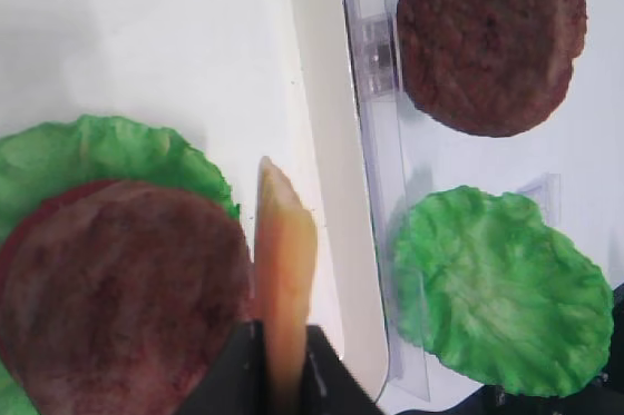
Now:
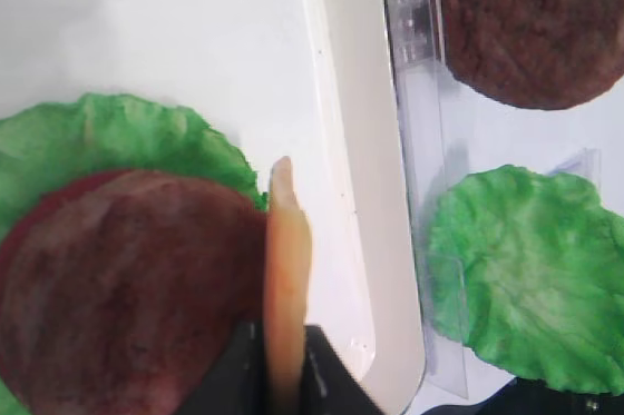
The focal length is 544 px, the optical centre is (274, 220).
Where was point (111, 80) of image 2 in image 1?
[105, 104]
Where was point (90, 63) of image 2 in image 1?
[87, 89]
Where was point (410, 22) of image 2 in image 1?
[376, 57]
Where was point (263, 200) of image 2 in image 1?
[236, 210]
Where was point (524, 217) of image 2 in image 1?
[478, 233]
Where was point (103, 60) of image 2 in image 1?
[98, 86]
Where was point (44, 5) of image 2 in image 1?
[48, 39]
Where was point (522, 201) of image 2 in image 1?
[475, 218]
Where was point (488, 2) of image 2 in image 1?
[442, 41]
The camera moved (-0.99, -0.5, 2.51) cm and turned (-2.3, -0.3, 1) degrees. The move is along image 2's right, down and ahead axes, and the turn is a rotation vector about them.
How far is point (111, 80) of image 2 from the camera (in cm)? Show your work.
Match in image 1: (105, 104)
Lens distortion: small
Corrected for the turn = (105, 104) rotated by (2.3, 0.3, -1) degrees = (104, 84)
Shift in x = 104 − 111 = -7 px, too small to triangulate
Estimated depth ≈ 17.8 cm
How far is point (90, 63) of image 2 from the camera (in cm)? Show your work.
Match in image 1: (87, 89)
Lens distortion: small
Corrected for the turn = (87, 89) rotated by (2.3, 0.3, -1) degrees = (86, 69)
Shift in y = 69 − 63 = 6 px, too small to triangulate
Estimated depth ≈ 17.4 cm
